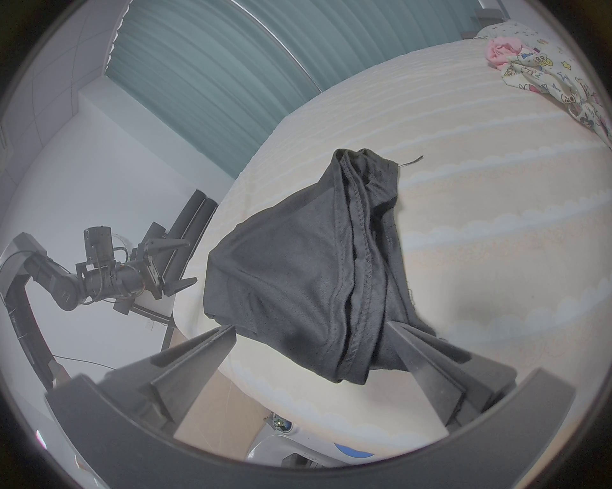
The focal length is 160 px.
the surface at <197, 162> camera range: 176 centimeters
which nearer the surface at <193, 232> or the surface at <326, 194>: the surface at <326, 194>
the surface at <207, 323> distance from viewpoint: 26 centimeters
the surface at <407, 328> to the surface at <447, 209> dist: 11 centimeters
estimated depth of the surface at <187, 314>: 34 centimeters
